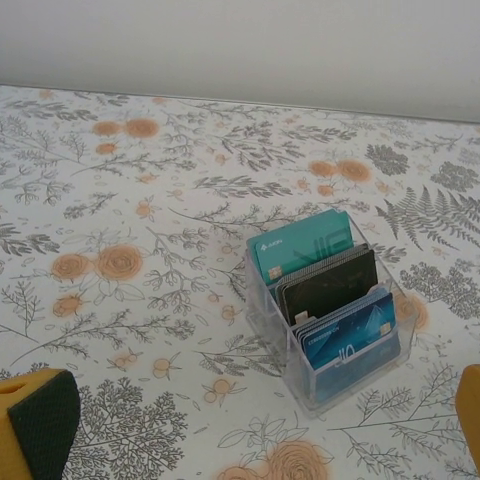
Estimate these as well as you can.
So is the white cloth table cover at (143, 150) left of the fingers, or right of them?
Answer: left
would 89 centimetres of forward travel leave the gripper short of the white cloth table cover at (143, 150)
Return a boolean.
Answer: false
